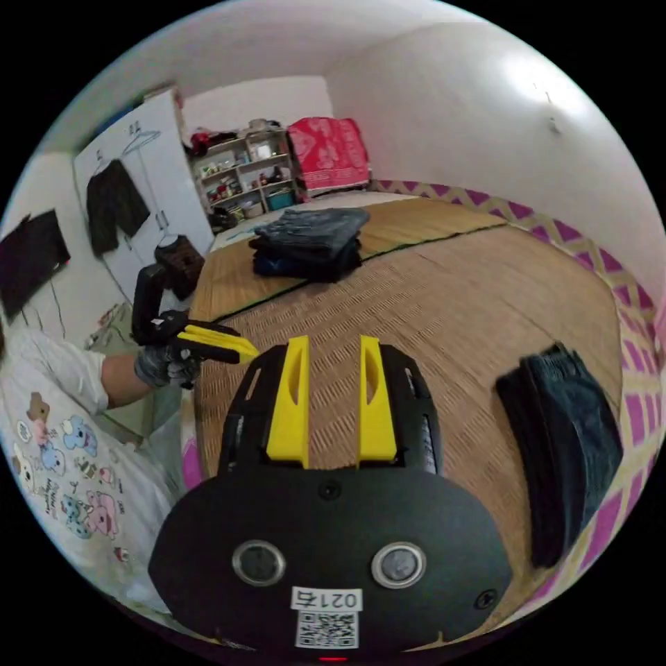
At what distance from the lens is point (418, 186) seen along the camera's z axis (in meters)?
1.684

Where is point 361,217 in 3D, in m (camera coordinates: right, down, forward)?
(0.099, -0.453, 0.659)

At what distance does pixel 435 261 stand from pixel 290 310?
53.1 centimetres

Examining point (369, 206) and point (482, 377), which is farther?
point (369, 206)

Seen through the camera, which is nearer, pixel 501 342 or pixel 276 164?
pixel 501 342

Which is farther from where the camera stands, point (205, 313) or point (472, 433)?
point (205, 313)

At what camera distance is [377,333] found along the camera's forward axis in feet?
1.414

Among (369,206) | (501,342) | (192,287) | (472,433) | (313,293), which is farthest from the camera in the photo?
(192,287)

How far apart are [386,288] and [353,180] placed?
253.4 cm

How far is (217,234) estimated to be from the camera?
1901 mm

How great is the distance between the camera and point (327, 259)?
0.577 meters

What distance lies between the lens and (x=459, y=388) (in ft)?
1.013

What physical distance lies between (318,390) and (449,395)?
0.234 meters

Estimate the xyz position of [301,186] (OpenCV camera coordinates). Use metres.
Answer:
(-0.448, -1.999, 2.144)

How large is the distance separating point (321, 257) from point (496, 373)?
0.556m

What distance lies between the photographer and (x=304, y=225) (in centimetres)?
66.5

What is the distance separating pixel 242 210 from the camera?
2202 millimetres

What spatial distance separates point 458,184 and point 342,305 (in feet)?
6.316

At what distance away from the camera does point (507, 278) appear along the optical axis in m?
0.522

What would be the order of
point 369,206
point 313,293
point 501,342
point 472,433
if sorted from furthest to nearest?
point 369,206 → point 313,293 → point 501,342 → point 472,433

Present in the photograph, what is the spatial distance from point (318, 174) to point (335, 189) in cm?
30.4

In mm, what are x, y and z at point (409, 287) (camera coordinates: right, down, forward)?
(214, -146, 536)

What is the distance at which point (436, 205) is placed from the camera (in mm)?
1336
